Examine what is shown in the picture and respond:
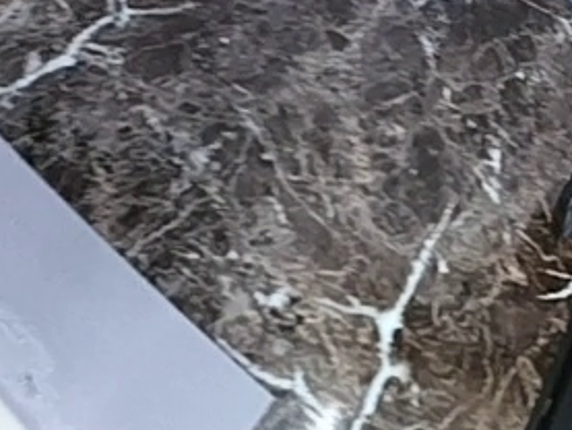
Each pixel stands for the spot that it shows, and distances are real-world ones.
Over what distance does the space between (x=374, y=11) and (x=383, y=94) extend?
0.215 ft

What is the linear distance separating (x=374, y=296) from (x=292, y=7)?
0.18m

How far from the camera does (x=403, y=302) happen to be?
0.39 metres

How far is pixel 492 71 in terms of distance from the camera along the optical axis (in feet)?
1.66

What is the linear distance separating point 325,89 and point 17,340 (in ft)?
0.74

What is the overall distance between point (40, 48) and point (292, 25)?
0.15 meters

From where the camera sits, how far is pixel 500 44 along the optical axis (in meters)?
0.52

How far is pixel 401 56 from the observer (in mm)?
458

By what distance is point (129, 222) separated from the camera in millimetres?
324

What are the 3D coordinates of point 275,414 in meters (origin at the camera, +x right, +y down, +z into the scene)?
(-0.006, 0.092, 0.323)

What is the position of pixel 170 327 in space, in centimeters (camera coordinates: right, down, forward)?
(-5.2, 4.9, 31.2)

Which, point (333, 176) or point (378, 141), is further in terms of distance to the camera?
point (378, 141)

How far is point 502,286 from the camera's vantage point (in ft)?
1.40

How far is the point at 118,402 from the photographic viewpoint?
0.29 metres

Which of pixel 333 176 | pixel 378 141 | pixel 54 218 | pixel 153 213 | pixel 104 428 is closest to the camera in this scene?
pixel 104 428

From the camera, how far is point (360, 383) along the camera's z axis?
0.35 metres

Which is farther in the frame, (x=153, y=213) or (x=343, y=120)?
(x=343, y=120)

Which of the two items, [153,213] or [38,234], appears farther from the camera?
[153,213]

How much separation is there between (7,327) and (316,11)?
26.6cm

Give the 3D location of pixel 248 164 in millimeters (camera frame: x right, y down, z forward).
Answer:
(-19, -26, 368)

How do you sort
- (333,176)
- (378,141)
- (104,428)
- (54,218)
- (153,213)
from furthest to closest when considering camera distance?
(378,141) > (333,176) > (153,213) > (54,218) > (104,428)

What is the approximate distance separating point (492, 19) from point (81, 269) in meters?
0.38

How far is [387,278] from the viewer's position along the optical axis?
1.261 feet
